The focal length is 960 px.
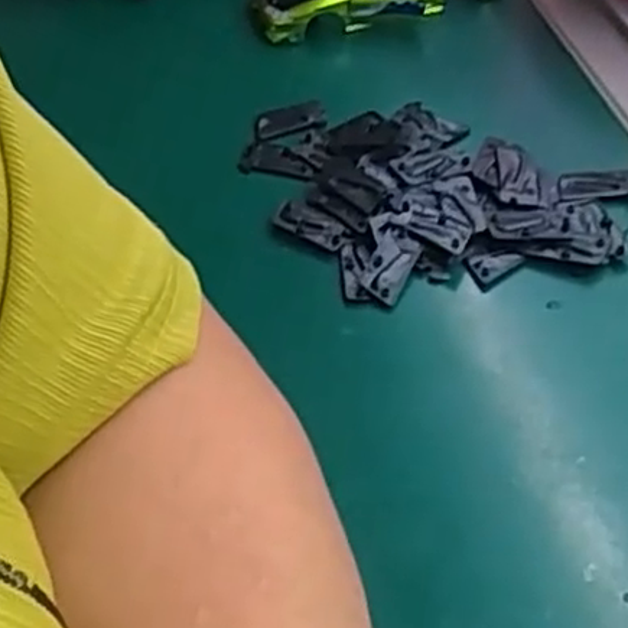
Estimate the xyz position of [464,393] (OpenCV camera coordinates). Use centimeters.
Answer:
(5.6, 2.9, 36.3)

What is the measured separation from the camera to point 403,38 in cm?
49.6

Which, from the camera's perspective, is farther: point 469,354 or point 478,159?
point 478,159

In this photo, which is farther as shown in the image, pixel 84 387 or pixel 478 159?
pixel 478 159

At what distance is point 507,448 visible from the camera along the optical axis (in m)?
0.347

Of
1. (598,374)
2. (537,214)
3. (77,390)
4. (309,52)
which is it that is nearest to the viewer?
(77,390)

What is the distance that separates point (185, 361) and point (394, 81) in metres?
0.284

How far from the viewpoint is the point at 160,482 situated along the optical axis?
0.813 feet

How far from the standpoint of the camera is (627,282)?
15.10 inches

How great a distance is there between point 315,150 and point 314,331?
9.7 centimetres

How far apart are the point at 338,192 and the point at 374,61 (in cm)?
12.1

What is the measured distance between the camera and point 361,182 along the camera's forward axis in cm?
41.3

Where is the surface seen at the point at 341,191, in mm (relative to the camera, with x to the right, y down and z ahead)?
(12, -53, 413)

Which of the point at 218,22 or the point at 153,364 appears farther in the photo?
the point at 218,22

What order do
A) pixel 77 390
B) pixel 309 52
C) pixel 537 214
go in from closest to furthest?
pixel 77 390 < pixel 537 214 < pixel 309 52

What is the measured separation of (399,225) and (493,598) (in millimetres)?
152

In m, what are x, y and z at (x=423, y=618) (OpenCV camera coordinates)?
(0.034, 0.095, 0.311)

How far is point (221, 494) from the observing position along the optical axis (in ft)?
0.811

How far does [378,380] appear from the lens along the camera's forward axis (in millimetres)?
370

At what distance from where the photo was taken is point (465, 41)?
0.502 meters

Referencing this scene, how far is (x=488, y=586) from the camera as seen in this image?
1.038ft

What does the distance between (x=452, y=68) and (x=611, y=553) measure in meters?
0.276

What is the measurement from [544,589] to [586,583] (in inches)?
0.52
